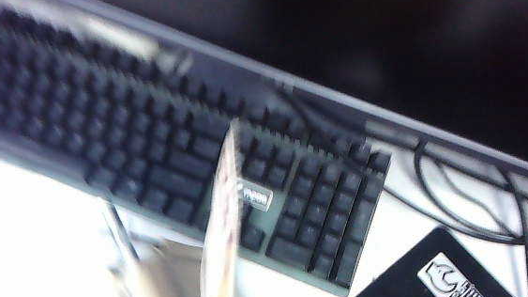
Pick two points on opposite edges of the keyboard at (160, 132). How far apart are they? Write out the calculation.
True span ≈ 12.6 cm
Edges: (132, 210), (180, 80)
Apparent span = √((180 - 132)² + (210 - 80)²) = 139 px
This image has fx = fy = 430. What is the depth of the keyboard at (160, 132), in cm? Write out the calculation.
Distance = focal length · true span / apparent span = 430 · 12.6 / 139 = 39.0 cm
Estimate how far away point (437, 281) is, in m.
0.411
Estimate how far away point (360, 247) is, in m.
0.365
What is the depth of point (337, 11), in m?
0.236
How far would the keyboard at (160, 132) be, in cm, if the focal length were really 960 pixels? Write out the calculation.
Distance = focal length · true span / apparent span = 960 · 12.6 / 139 = 87.0 cm
